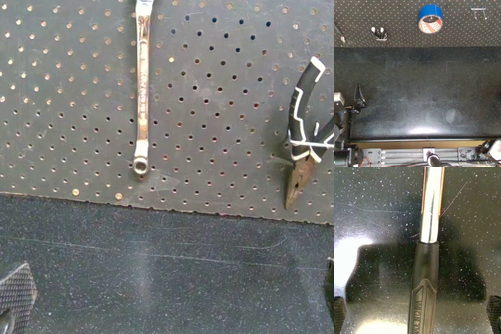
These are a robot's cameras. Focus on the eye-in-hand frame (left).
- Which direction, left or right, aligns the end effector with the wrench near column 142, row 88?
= left
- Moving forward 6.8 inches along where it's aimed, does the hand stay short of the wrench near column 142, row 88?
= Yes
